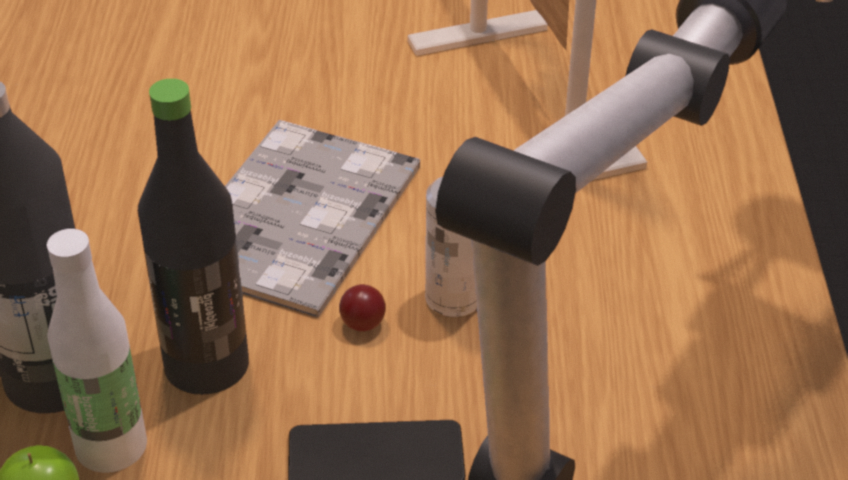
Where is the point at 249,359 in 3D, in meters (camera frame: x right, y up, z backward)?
(-0.156, -0.107, -1.306)

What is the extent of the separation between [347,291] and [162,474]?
0.23 meters

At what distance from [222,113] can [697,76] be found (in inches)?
26.58

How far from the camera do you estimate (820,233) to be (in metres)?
2.56

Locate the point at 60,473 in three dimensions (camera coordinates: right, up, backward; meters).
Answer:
(-0.285, -0.183, -1.146)

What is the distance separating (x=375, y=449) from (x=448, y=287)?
17.5cm

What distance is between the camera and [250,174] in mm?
1479

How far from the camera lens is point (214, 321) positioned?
4.003ft

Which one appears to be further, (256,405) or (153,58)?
(153,58)

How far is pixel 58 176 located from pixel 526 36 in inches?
27.80

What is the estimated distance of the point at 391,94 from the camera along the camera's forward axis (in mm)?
1597

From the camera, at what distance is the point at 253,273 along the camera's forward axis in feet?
4.50

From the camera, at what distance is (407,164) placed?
58.74 inches

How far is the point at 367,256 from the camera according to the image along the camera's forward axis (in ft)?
4.61

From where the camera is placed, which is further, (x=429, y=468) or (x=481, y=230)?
(x=429, y=468)

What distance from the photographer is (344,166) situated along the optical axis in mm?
1489

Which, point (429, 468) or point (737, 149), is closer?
point (429, 468)
